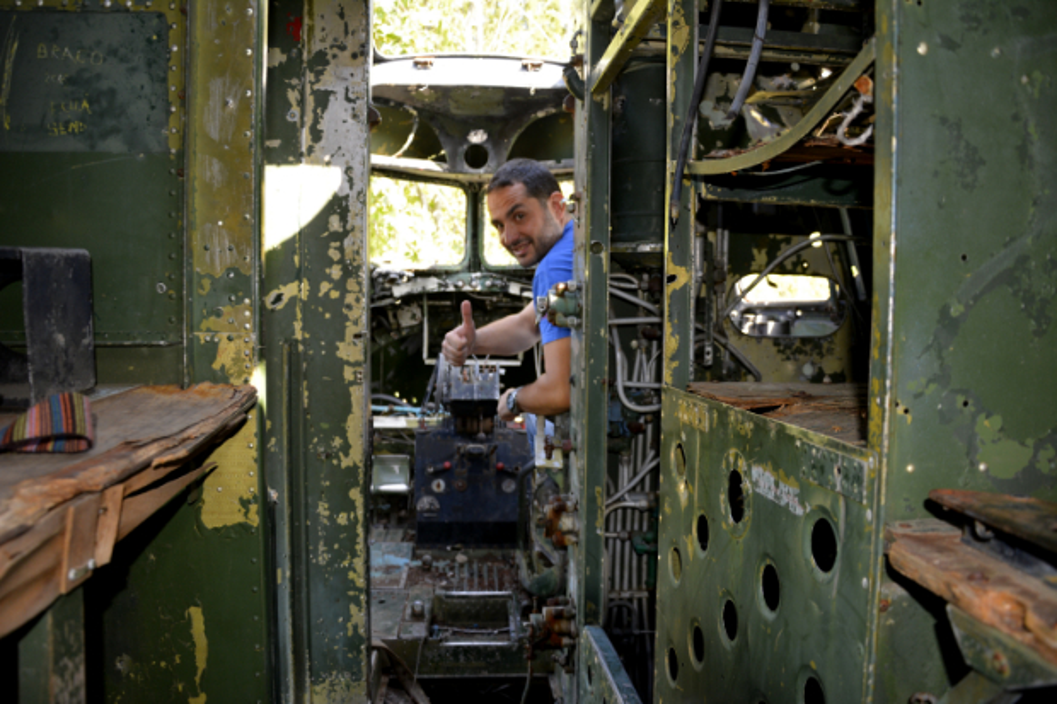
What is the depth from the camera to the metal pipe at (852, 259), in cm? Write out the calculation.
Edge pixels: (842, 207), (863, 301)
Physical size across the line of sight ≈ 41.3 cm
Size in pixels = √((863 - 842)² + (301 - 207)²) = 96 px
Focal length ≈ 660 px
Distance = focal length · physical size / size in pixels = 660 · 41.3 / 96 = 283.9 cm
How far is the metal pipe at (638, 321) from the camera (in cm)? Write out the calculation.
Edge pixels: (608, 321), (661, 320)
Physical size across the line of sight ≈ 23.8 cm
Size in pixels = √((661 - 608)² + (321 - 320)²) = 53 px
Distance = focal length · physical size / size in pixels = 660 · 23.8 / 53 = 296.4 cm
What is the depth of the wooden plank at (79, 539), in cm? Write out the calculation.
Edge pixels: (82, 500), (74, 587)
Physical size across the line of sight ≈ 14.8 cm
Size in pixels = √((82 - 74)² + (587 - 500)²) = 87 px
Distance = focal length · physical size / size in pixels = 660 · 14.8 / 87 = 112.3 cm
